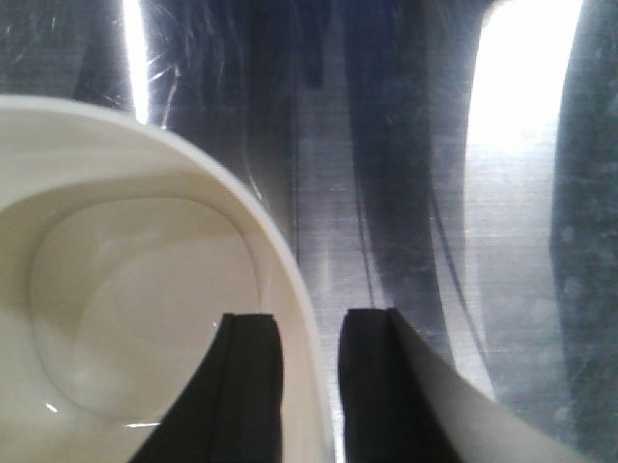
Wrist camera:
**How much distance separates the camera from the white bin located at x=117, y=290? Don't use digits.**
nineteen centimetres

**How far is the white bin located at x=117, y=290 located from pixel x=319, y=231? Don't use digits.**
eight centimetres

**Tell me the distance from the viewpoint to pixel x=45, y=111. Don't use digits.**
eighteen centimetres

